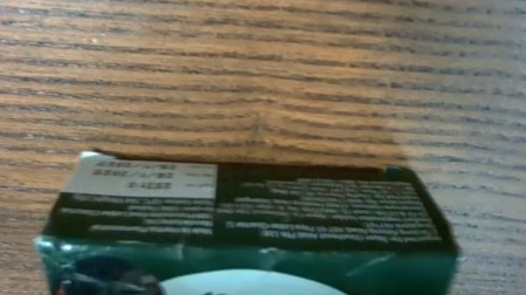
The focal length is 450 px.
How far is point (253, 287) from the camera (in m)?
0.07
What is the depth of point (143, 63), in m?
0.08
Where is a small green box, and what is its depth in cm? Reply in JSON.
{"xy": [252, 276], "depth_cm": 6.6}
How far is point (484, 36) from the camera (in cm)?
7.4
